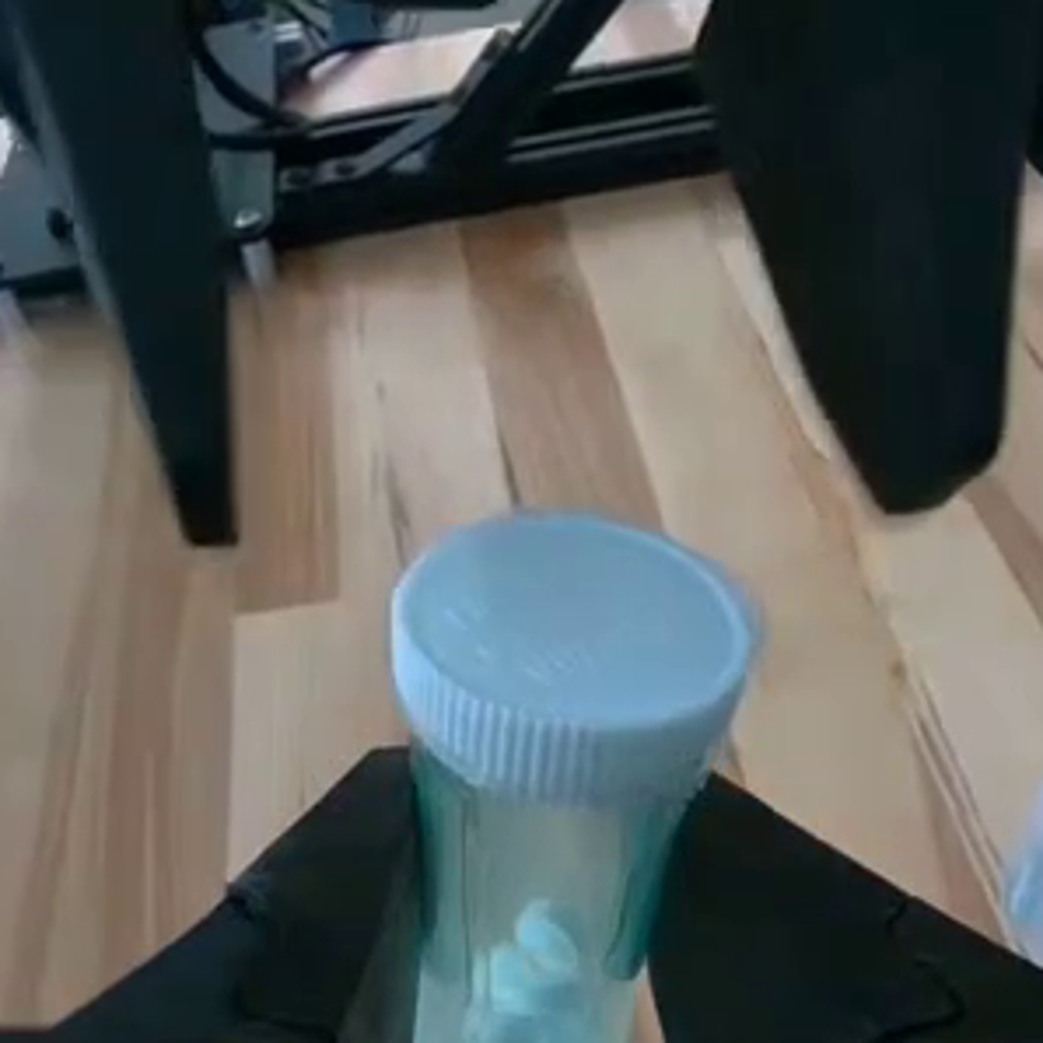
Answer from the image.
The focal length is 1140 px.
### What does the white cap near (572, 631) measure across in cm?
I'd estimate 2.7 cm.

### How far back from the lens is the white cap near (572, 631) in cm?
Approximately 8.6 cm.

